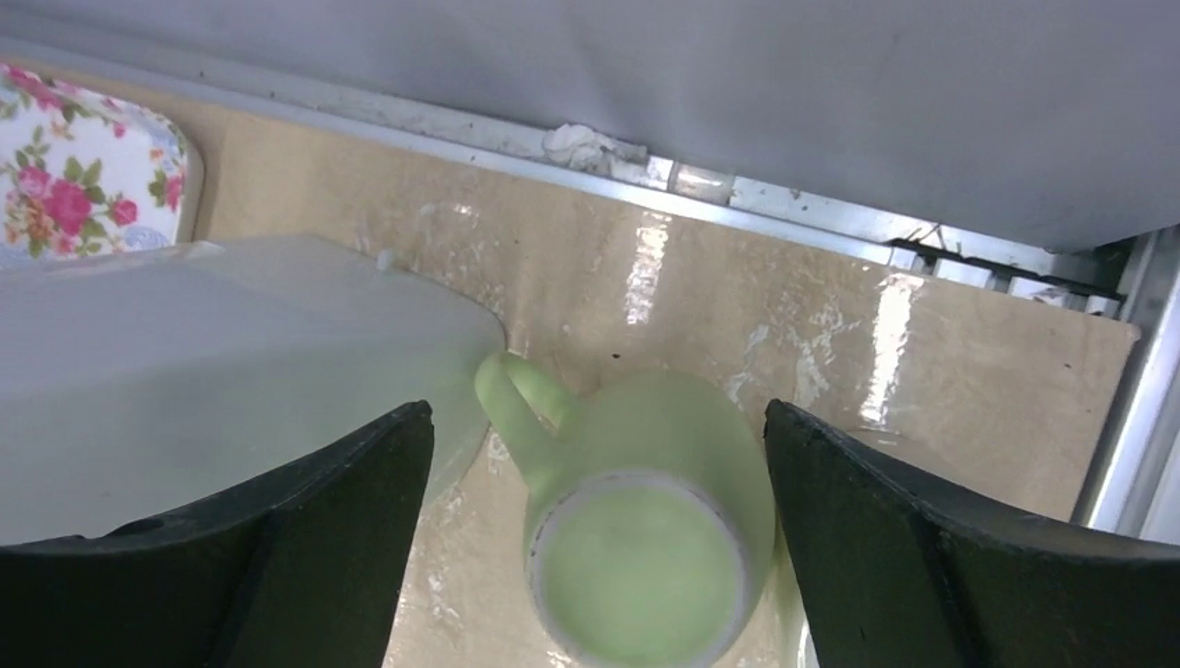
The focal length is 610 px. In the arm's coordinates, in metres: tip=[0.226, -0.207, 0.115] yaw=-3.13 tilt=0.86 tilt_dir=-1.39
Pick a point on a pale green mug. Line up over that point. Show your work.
Pale green mug: at (647, 543)
Going straight down, the gripper lands at: (601, 443)
Error right in the image ≈ 0.013 m
Error up in the image ≈ -0.022 m
Image right, in the arm's axes = (cos(yaw), sin(yaw)) = (cos(-3.13), sin(-3.13)) = (-1.000, -0.012)
Image up, in the arm's axes = (-sin(yaw), cos(yaw)) = (0.012, -1.000)
Move = error right * image right + error up * image up = 0.013 * (-1.000, -0.012) + (-0.022) * (0.012, -1.000) = (-0.013, 0.022) m
Target = tip + move = (0.226, -0.207) + (-0.013, 0.022) = (0.213, -0.185) m
Distance to move = sqrt((-0.013)^2 + 0.022^2) = 0.026 m
Lined up before the move (within 0.02 m)? 0.026 >= 0.02, so no
